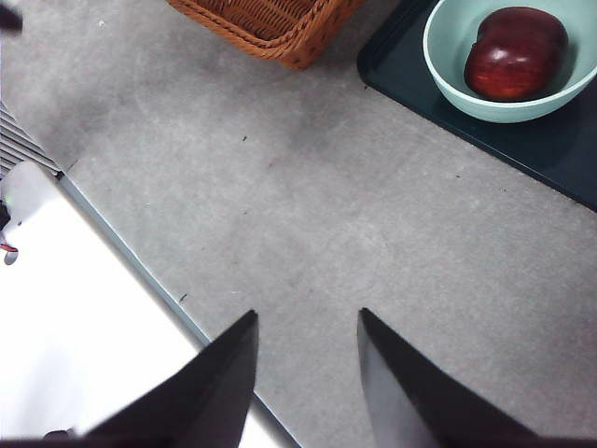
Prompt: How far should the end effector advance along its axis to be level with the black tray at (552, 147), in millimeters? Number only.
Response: 200

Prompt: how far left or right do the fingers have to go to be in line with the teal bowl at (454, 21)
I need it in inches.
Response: right: 4.5

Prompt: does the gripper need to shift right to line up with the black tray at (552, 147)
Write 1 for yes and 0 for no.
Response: 1

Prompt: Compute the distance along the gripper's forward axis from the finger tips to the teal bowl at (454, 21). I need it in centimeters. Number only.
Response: 25.5

